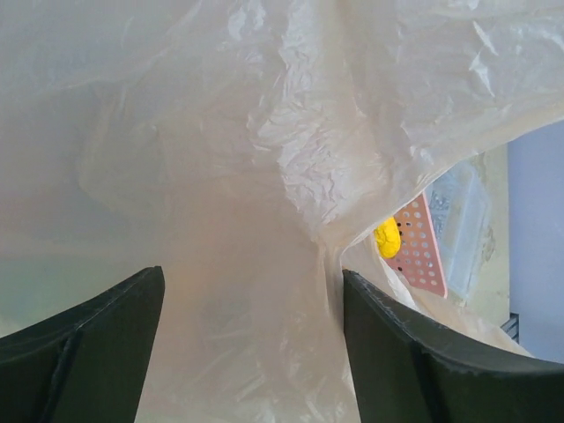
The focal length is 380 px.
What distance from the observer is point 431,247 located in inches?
19.58

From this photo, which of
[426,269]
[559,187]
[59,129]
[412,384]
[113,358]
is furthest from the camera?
[559,187]

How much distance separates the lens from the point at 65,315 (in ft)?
0.303

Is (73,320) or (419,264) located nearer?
(73,320)

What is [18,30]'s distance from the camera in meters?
0.268

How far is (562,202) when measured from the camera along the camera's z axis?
77.7cm

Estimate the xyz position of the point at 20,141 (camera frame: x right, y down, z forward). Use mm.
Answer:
(-189, -50, 265)

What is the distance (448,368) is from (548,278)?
937mm

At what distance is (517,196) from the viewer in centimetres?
83.7

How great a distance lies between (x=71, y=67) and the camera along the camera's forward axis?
0.278m

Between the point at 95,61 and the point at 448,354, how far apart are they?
1.008 feet

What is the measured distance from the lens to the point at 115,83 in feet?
0.921

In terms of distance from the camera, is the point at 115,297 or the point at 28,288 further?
the point at 28,288

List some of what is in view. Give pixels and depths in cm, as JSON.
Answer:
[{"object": "yellow fruit", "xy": [387, 236], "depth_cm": 48.7}]

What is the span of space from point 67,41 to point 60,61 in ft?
0.054

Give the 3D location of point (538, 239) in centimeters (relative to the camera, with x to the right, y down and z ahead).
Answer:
(55.0, 6.0, 82.0)

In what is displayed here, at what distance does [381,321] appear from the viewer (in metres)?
0.096

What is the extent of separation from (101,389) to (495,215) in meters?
0.862
